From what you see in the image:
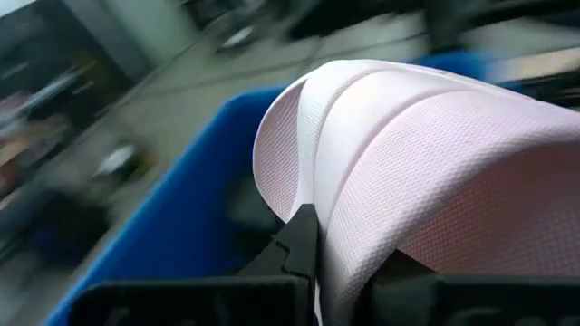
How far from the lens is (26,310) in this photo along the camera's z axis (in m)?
2.12

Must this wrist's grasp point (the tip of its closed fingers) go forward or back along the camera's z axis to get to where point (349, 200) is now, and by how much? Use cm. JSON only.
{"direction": "back", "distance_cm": 3.2}

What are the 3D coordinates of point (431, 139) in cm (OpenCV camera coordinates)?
(3.4, -0.7, 7.2)

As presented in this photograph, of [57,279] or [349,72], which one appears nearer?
[349,72]

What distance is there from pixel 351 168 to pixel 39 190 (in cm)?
302.2

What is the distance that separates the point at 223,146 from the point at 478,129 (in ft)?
1.68

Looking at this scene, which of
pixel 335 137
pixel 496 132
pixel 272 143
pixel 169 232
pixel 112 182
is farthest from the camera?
pixel 112 182

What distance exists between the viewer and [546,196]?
109 millimetres

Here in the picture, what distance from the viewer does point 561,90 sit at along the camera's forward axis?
0.48 metres

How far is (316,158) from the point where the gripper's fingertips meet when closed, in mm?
22

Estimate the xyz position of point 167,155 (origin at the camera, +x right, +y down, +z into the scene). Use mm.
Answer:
(-1179, -98, 2751)

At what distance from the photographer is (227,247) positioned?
0.55 m

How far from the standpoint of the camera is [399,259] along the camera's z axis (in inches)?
2.56

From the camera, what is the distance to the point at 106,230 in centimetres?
235.4

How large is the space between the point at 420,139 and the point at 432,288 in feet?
0.15

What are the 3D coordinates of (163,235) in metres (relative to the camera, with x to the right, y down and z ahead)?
(-0.196, 0.106, 0.443)

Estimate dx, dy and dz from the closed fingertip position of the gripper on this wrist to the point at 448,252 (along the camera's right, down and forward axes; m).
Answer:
(0.056, 0.018, 0.014)

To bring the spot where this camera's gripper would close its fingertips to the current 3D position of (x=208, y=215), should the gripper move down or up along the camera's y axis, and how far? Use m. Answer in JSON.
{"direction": "down", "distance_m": 0.067}

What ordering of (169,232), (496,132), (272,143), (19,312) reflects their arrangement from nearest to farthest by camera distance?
1. (496,132)
2. (272,143)
3. (169,232)
4. (19,312)

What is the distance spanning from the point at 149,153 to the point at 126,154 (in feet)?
0.73

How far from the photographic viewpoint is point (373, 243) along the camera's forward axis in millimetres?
65

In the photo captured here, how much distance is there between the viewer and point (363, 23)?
32.0cm

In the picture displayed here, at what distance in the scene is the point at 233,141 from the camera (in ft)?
1.86

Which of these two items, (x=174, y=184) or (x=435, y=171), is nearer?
(x=435, y=171)

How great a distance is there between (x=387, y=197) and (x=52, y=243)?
116.62 inches

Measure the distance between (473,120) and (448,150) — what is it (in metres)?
0.01

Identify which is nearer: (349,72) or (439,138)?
(439,138)
